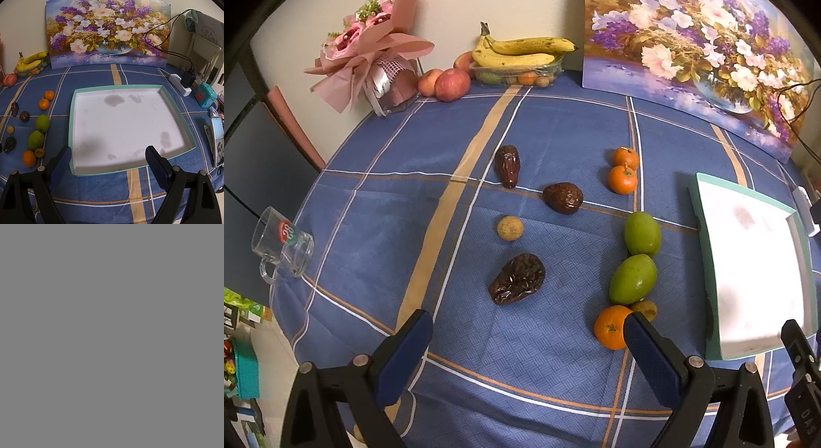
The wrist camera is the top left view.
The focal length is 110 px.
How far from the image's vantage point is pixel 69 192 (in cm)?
14.8

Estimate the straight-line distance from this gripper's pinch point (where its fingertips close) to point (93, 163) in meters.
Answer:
0.095

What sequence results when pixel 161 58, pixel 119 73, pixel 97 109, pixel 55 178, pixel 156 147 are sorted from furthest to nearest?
1. pixel 161 58
2. pixel 119 73
3. pixel 97 109
4. pixel 156 147
5. pixel 55 178

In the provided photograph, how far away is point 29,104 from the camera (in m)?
0.288

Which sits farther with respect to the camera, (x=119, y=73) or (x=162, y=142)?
(x=119, y=73)

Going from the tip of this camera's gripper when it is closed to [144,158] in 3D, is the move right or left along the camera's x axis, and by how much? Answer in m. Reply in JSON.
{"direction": "right", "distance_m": 0.075}

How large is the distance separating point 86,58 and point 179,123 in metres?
0.451

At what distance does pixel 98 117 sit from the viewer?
26.5 centimetres

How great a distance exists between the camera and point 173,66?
53.9 centimetres

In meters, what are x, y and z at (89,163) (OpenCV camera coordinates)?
(-0.045, 0.103, 0.193)

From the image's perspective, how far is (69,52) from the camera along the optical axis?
0.402 metres

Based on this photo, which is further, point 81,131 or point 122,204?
point 81,131

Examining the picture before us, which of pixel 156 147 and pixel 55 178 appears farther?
pixel 156 147

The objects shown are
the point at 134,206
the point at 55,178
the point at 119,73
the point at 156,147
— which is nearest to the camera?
the point at 55,178

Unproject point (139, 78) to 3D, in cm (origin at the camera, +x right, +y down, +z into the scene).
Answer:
(10.5, -12.9, 38.6)

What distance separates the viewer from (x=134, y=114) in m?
0.278

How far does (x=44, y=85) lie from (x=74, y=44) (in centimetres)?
22.1

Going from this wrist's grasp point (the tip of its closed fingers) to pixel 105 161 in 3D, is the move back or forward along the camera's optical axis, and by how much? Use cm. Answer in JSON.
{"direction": "forward", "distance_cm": 7.1}

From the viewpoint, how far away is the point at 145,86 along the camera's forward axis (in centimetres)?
32.4

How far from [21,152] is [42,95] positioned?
0.675 feet

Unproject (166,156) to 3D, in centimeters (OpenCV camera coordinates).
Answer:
(12.9, 10.2, 20.6)

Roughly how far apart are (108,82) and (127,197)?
33.4 centimetres

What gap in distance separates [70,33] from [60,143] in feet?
1.465

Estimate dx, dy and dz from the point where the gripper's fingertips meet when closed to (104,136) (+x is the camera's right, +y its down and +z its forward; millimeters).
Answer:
(-12, 11, 107)

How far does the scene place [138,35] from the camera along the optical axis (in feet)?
1.241

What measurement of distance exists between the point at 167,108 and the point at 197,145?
151 millimetres

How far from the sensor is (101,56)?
435mm
